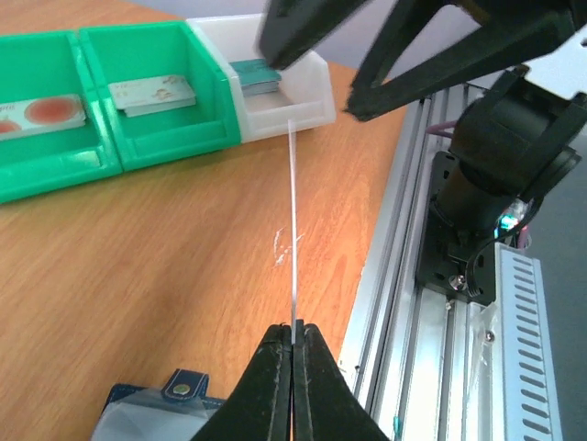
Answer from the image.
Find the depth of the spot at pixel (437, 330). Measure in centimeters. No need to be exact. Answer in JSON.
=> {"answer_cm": 30}
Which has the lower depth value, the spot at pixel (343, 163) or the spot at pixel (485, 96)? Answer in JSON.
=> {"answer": "spot at pixel (485, 96)"}
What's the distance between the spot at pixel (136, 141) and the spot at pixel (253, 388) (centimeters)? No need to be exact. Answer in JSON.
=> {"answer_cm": 32}
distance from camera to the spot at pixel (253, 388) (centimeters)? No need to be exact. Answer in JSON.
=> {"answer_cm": 6}
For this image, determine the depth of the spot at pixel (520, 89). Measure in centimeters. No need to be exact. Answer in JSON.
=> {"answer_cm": 26}
